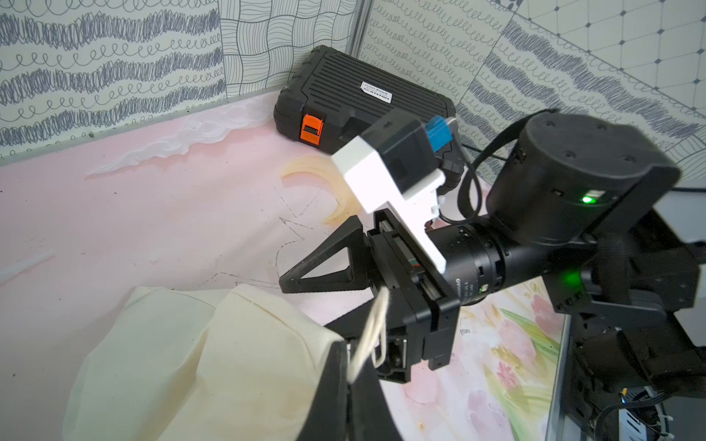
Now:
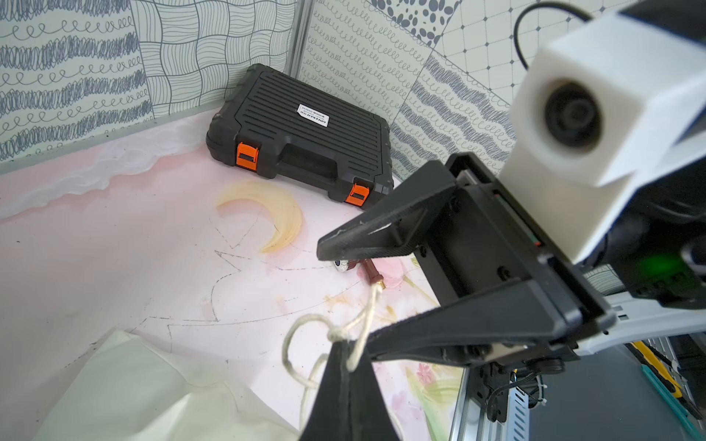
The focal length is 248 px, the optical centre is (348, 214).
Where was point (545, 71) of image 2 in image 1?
moved
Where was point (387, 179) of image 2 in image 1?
[457, 156]
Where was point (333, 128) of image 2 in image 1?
[396, 105]
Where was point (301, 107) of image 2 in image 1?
[364, 84]
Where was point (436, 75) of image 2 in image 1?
[517, 43]
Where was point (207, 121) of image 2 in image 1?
[273, 99]
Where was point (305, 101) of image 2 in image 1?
[367, 79]
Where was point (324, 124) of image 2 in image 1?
[388, 100]
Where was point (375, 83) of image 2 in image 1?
[442, 60]
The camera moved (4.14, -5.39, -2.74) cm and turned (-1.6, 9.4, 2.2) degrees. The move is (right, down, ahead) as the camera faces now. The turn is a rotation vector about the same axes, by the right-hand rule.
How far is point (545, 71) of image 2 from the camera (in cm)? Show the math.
Same point in image 1: it moved, so can't triangulate
Estimated depth ≈ 6.8 cm
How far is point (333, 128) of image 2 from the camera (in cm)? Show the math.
Same point in image 1: (396, 105)
Lens distortion: small
With the camera's turn undone = (396, 105) rotated by (1.6, -9.4, -2.2) degrees = (351, 98)
Disparity in y = 98 - 128 = -30 px
Pixels from centre = 98 - 214 = -116 px
Depth = (focal length × move down - pixels from centre × move ahead) / disparity = (248 × (-5.39) - (-116) × (-2.74)) / (-30) = (-1336.72 - 317.84) / (-30) = -1654.56 / (-30) = 55.2 cm
